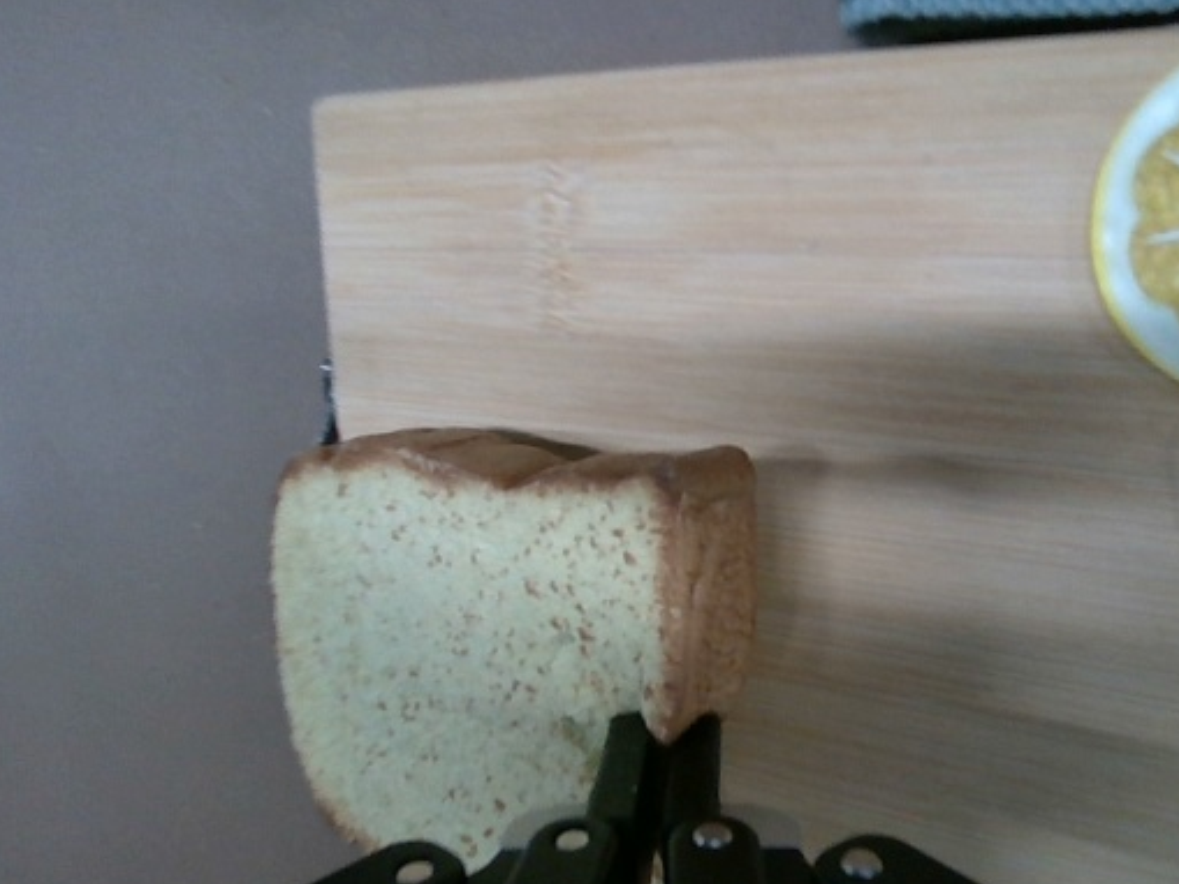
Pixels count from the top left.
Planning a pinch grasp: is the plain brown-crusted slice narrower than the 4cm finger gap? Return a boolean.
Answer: False
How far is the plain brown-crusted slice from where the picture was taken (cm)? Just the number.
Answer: 16.3
